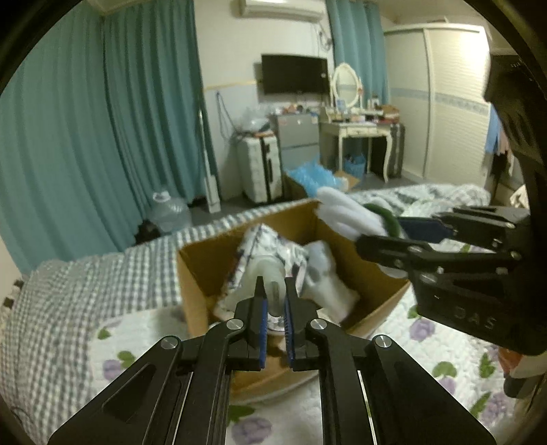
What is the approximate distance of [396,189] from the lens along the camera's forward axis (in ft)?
1.823

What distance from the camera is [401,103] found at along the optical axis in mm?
1937

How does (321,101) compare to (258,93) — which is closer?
(258,93)

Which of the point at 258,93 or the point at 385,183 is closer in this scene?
the point at 258,93

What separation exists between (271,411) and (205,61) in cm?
225.4

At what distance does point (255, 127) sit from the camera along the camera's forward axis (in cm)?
159.5

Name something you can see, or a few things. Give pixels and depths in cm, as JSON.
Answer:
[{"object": "suitcase", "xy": [260, 171], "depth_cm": 172.9}, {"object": "patterned packet", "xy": [270, 243], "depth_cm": 23.6}, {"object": "dressing table", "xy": [356, 134], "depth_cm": 180.1}, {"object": "open cardboard box", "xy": [202, 270], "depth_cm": 27.0}, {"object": "grey checked blanket", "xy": [103, 284], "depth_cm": 32.5}]

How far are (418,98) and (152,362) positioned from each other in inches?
114.44

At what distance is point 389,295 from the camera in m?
0.224

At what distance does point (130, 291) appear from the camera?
1.019ft

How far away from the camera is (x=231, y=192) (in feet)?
7.112

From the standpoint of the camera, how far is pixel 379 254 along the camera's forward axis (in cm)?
11.2

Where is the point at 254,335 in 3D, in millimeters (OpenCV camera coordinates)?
(-6, 41, 75)

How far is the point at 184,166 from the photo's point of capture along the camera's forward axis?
6.316 feet

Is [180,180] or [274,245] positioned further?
[180,180]

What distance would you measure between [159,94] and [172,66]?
11.92 inches

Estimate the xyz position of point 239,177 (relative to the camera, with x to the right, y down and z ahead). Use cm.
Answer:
(-32.5, -54.0, 211.4)

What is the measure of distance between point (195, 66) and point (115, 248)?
1.733m
